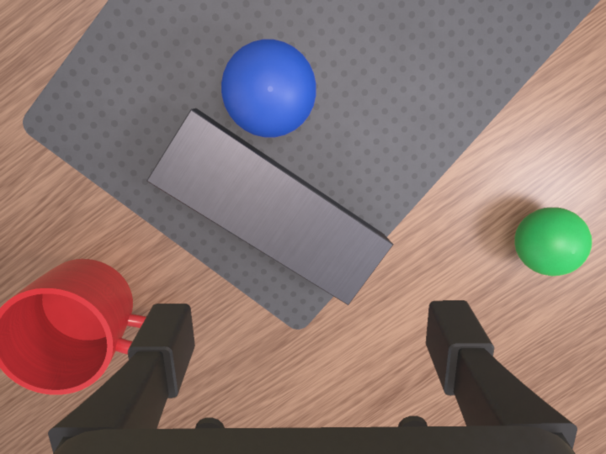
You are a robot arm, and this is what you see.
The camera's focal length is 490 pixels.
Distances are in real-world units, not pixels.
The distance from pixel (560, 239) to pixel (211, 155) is 0.27 metres.
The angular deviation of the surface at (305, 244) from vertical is 90°.
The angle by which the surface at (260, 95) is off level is 12°.
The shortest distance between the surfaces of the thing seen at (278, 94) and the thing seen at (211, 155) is 0.01 metres.
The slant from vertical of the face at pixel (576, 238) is 68°.
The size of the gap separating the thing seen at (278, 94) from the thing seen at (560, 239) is 0.20 metres.
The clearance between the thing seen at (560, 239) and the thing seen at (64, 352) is 0.28 metres.
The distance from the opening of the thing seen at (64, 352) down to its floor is 0.07 metres.
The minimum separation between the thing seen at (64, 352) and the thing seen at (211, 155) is 0.08 metres.
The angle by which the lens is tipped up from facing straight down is 16°.
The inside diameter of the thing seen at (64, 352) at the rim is 0.07 metres.
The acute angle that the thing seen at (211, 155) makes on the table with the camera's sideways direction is 35°.
